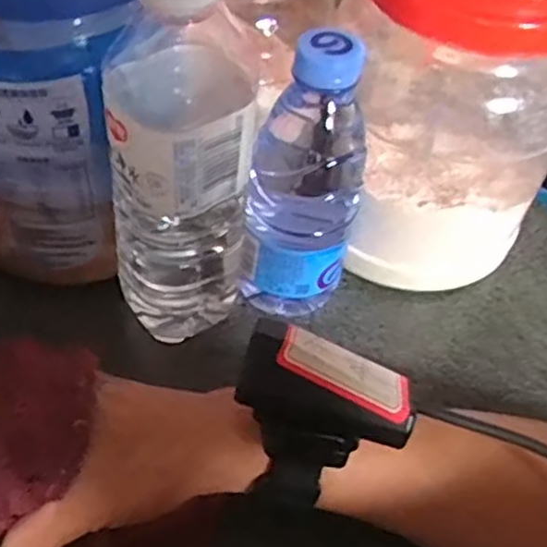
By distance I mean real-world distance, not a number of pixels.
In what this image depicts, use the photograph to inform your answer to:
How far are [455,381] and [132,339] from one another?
19.1cm

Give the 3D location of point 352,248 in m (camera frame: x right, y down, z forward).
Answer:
(0.047, -0.014, 0.448)

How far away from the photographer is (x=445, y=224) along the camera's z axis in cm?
42.3

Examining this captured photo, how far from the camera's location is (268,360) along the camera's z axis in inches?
11.12

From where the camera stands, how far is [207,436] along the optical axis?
0.994ft

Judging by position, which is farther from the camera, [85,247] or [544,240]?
[544,240]

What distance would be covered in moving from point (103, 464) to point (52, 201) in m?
0.16

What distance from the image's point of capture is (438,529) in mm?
327

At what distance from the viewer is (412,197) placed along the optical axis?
1.391 ft

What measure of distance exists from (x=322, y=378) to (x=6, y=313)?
0.25 metres

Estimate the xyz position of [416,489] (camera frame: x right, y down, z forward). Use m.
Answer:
(0.063, 0.095, 0.321)

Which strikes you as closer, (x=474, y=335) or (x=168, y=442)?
(x=168, y=442)

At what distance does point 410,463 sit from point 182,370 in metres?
0.17

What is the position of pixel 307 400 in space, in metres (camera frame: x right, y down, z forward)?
(0.013, 0.050, 0.283)

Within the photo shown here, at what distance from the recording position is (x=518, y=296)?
0.47 m

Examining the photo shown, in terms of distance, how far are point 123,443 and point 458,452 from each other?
5.64 inches

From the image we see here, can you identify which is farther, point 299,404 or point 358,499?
point 358,499

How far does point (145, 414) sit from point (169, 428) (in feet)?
0.04

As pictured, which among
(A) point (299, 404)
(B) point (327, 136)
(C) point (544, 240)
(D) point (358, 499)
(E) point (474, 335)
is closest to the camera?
(A) point (299, 404)

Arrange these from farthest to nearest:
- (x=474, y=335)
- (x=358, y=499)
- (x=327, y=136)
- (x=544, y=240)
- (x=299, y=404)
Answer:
(x=544, y=240)
(x=474, y=335)
(x=327, y=136)
(x=358, y=499)
(x=299, y=404)

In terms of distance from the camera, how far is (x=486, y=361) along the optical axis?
0.43 metres

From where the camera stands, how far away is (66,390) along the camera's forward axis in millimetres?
297

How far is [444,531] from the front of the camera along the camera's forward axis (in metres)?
0.33
